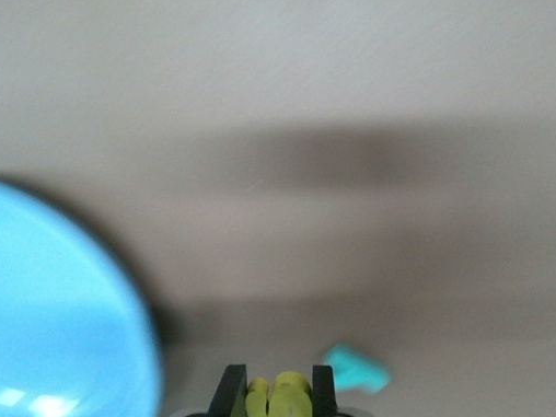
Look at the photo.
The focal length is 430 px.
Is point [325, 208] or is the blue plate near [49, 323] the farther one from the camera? the blue plate near [49, 323]
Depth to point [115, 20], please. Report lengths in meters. 0.199 m
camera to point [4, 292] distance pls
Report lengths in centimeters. 24.2 cm
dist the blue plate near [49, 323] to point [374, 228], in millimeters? 189 mm
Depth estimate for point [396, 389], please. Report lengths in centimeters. 23.1 cm
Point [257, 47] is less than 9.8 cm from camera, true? no
